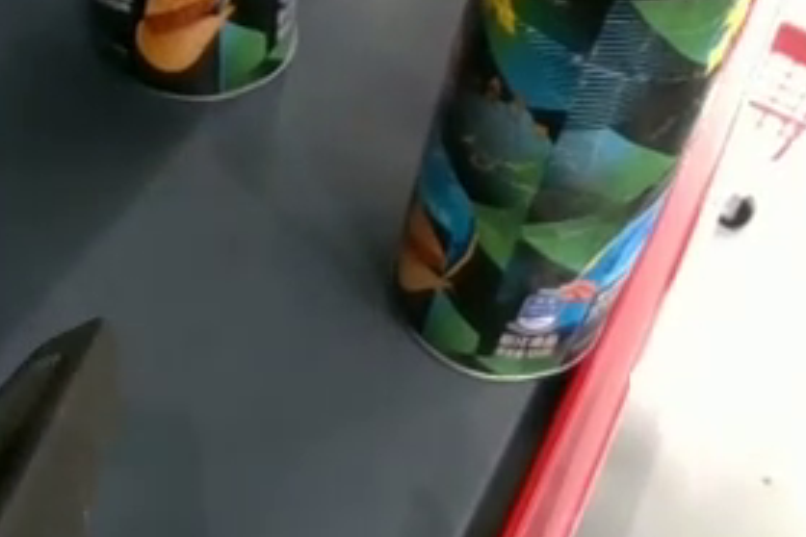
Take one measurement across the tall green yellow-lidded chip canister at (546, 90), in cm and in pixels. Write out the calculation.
Real span: about 5.8 cm
Edges: (451, 59), (689, 138)
Apparent span = sqrt((689 - 451)^2 + (138 - 59)^2) = 251 px
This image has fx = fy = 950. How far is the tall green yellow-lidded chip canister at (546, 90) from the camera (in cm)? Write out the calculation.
Depth = focal length * real span / apparent span = 950 * 5.8 / 251 = 22.0 cm
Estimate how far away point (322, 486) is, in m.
0.241
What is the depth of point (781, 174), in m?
1.687
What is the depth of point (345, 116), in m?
0.298
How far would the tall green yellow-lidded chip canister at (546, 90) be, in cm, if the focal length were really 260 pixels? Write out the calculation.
Depth = focal length * real span / apparent span = 260 * 5.8 / 251 = 6.0 cm
